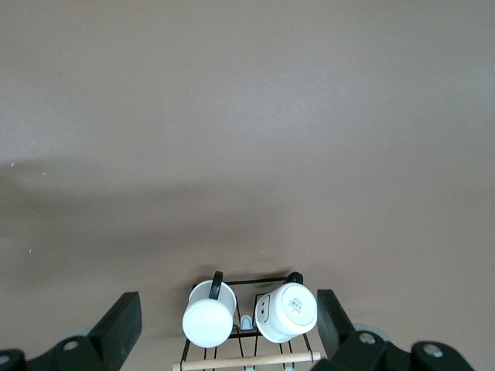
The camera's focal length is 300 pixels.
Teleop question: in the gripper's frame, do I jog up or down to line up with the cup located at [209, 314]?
Down.
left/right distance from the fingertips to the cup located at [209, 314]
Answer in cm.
Left 5.6 centimetres.
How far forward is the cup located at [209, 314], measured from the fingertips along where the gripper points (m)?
Around 0.334 metres.
